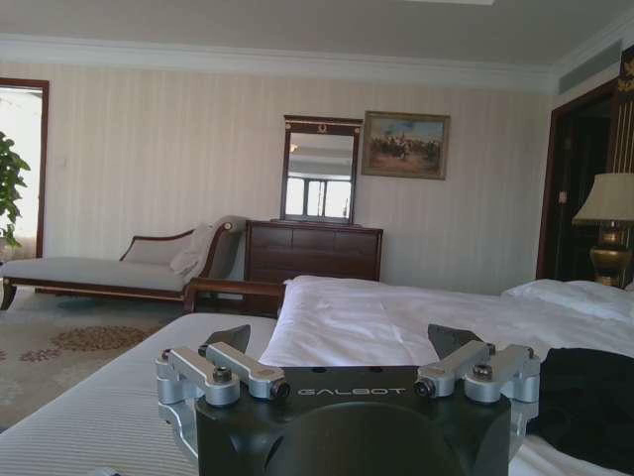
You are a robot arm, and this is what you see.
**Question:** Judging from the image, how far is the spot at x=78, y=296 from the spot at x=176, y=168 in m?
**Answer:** 1.50 meters

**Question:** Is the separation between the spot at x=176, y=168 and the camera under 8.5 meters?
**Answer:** yep

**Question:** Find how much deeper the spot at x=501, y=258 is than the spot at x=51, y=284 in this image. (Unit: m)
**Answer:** 0.65 meters

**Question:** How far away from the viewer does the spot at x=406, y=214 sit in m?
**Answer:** 3.73 meters

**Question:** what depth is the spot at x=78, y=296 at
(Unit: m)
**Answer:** 3.61 meters

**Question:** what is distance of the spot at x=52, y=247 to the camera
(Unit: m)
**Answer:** 3.80 meters

